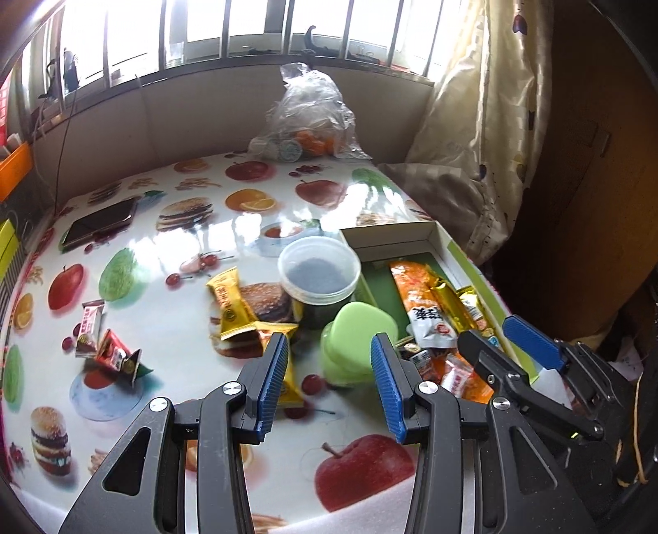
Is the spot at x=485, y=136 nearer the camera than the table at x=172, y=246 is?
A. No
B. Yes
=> A
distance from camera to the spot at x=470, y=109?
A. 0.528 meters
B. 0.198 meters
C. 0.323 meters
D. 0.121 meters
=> A
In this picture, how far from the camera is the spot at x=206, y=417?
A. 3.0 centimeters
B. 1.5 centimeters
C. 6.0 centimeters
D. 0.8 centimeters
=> C
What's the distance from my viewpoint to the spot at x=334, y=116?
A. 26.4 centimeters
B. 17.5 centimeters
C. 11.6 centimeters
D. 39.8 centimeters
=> D
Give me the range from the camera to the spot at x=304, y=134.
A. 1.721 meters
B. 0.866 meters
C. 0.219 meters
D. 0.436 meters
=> D
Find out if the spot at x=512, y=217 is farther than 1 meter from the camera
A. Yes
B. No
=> B
